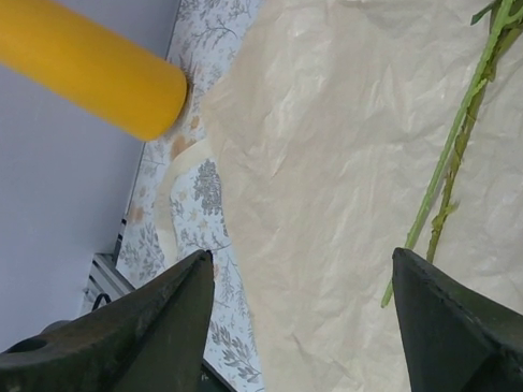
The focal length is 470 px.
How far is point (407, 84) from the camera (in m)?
0.387
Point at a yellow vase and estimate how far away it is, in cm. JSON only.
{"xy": [11, 23], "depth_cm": 55.1}
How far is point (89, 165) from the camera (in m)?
0.826
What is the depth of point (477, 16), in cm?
33.0
